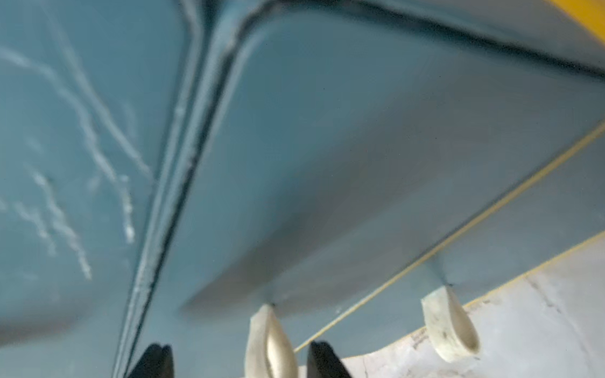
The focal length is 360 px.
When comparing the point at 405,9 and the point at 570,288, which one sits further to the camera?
the point at 570,288

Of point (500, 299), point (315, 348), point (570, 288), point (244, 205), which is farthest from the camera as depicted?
point (500, 299)

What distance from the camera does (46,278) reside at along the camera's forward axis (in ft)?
0.20

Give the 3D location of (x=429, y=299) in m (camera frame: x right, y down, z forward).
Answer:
(0.046, 0.038, 0.151)

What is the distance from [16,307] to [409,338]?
0.20 meters

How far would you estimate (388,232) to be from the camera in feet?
0.29

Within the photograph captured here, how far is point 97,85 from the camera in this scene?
3.6cm

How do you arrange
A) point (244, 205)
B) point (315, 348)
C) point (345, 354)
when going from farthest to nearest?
point (345, 354) → point (315, 348) → point (244, 205)

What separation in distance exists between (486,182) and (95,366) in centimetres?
12.2

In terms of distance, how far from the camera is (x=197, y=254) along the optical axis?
0.07 meters

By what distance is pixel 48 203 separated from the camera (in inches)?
1.85

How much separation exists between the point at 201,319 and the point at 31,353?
4.6 cm

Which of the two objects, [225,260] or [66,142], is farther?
[225,260]

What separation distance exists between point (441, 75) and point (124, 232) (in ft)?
0.17

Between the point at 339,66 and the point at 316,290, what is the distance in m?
0.08

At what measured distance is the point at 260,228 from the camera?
2.76 inches

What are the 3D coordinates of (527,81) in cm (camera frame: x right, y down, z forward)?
(3.1, -1.5, 5.7)

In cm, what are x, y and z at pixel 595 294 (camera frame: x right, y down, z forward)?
(9.8, 3.3, 14.8)

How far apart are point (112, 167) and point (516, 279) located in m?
0.17

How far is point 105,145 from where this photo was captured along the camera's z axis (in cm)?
4.2

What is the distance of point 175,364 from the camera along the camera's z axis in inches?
5.27

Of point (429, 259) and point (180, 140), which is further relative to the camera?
point (429, 259)

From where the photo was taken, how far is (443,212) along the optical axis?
8.8 centimetres
